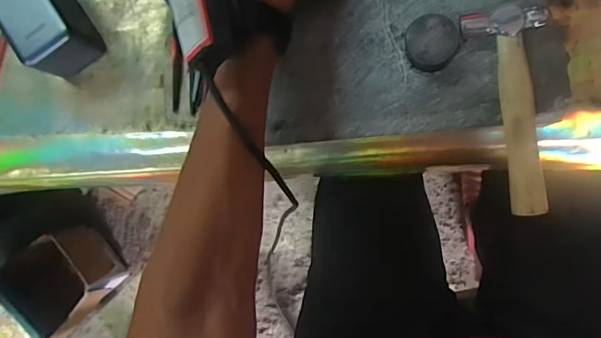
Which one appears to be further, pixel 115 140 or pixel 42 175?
pixel 42 175

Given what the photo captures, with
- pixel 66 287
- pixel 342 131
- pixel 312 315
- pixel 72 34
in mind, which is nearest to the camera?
pixel 342 131

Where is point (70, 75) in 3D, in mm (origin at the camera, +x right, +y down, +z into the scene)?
(-209, -88, 435)

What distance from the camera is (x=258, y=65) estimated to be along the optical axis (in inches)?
10.90

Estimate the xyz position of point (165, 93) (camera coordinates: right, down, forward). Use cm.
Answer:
(-12.3, -7.2, 43.1)

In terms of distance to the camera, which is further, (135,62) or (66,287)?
(66,287)

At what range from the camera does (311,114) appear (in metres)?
0.352

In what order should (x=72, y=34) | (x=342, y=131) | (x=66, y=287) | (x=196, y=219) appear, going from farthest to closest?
1. (x=66, y=287)
2. (x=72, y=34)
3. (x=342, y=131)
4. (x=196, y=219)

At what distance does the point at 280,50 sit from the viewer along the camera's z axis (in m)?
0.293

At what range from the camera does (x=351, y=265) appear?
1.508 ft

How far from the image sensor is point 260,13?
10.73 inches

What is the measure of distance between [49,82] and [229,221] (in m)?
0.292

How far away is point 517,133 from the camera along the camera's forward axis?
298mm

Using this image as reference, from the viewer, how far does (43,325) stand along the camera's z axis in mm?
852

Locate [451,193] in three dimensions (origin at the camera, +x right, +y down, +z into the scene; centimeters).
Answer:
(31.4, 5.1, 88.0)

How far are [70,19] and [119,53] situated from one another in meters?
0.047

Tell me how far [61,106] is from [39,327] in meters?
0.575

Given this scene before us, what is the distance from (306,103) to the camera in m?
0.353

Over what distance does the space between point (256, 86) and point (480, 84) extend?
0.168 metres

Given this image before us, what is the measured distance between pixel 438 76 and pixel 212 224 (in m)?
0.196

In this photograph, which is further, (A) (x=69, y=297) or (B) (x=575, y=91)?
(A) (x=69, y=297)

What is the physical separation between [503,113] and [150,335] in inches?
10.41

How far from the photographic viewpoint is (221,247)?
25.7cm
